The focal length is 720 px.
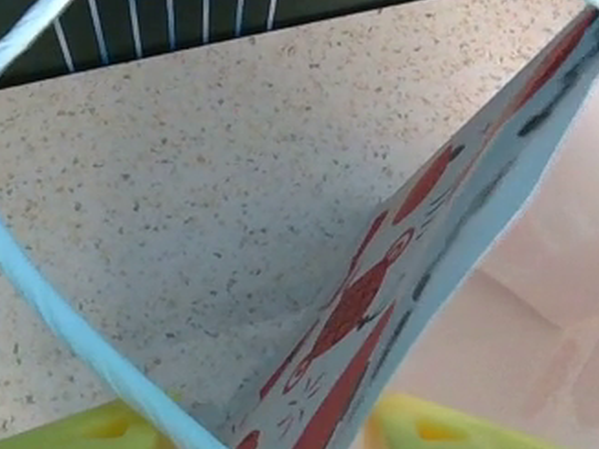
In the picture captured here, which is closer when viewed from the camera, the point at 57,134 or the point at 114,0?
the point at 114,0

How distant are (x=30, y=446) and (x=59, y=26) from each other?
0.296 meters

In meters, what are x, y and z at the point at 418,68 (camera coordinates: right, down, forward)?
(0.066, -0.087, 0.397)

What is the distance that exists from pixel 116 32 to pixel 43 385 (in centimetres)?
17.3

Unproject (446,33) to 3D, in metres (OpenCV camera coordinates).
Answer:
(0.084, -0.110, 0.406)

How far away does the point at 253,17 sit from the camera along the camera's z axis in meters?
0.378

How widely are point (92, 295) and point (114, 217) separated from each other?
0.040 meters

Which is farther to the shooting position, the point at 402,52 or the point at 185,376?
the point at 402,52

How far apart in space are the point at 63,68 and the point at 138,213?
0.295ft

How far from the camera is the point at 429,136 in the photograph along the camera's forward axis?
1.265 ft

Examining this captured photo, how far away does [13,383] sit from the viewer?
1.059 ft

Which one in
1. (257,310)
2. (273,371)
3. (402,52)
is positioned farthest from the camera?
(402,52)

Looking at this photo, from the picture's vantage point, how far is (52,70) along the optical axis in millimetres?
363

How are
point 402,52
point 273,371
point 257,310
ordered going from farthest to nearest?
point 402,52
point 257,310
point 273,371

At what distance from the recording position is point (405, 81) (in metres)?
0.394

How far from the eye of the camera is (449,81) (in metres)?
0.398

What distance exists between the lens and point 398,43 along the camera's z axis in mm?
400

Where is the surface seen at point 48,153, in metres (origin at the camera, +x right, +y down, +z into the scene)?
(-0.128, -0.036, 0.354)

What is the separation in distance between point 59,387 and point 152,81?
0.160 meters

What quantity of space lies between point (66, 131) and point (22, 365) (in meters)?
0.117

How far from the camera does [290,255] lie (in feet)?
1.173

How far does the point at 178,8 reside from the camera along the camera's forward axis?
1.137 feet

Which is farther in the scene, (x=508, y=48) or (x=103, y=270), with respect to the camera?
(x=508, y=48)
